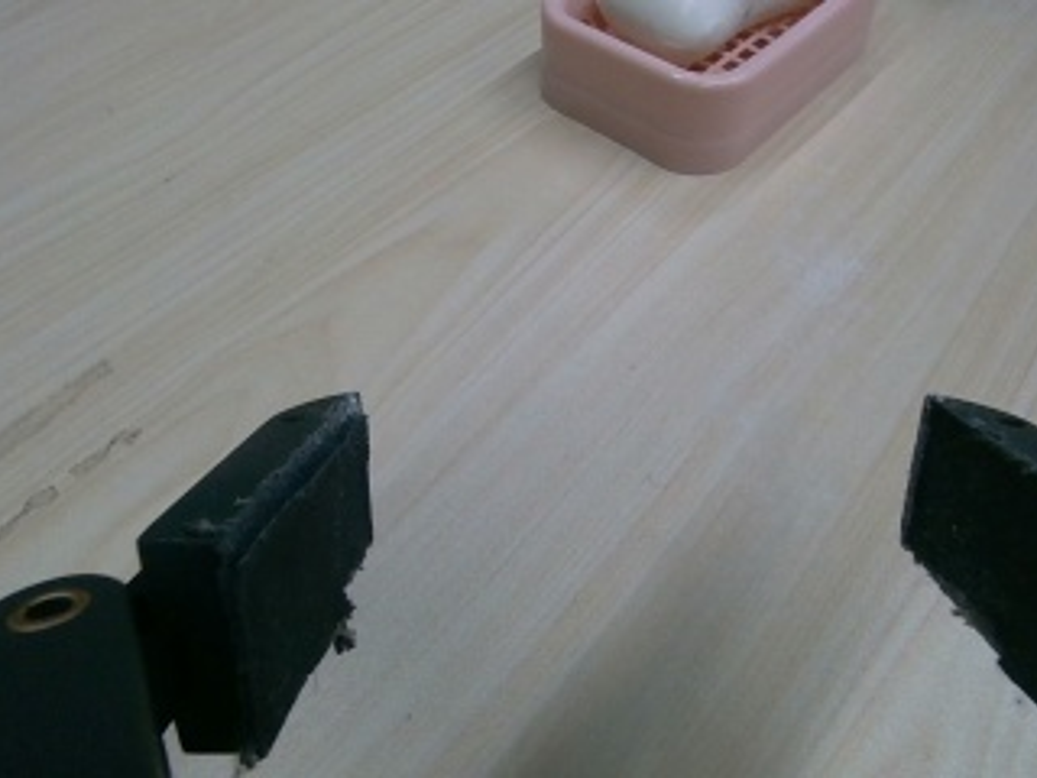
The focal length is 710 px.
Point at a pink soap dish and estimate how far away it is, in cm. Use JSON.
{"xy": [695, 115], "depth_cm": 22.9}
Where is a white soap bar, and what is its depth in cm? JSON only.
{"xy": [695, 34], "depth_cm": 22.7}
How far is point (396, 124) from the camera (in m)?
0.262
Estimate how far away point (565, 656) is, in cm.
16.3
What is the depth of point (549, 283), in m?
0.221
